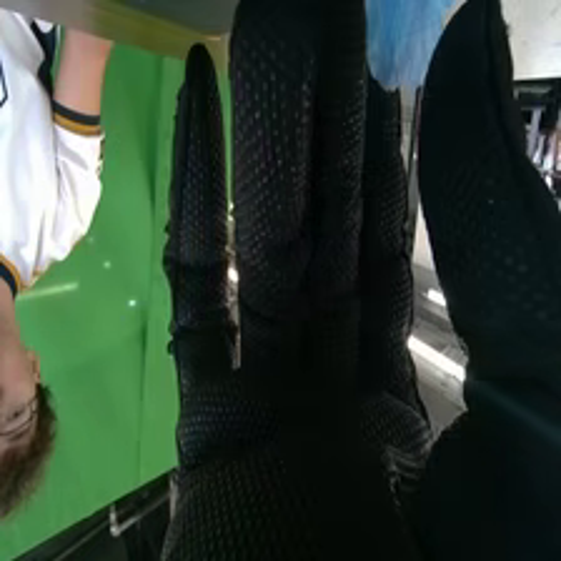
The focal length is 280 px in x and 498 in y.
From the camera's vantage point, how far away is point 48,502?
1026 mm

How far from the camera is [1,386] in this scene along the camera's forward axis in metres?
0.67

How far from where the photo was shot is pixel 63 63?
632 mm

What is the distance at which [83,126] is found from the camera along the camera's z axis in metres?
0.67

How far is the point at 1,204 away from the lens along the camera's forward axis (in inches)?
25.22

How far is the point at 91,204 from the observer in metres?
0.73

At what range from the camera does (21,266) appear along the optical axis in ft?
2.27

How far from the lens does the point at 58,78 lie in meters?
0.64

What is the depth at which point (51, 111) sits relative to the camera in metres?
0.68
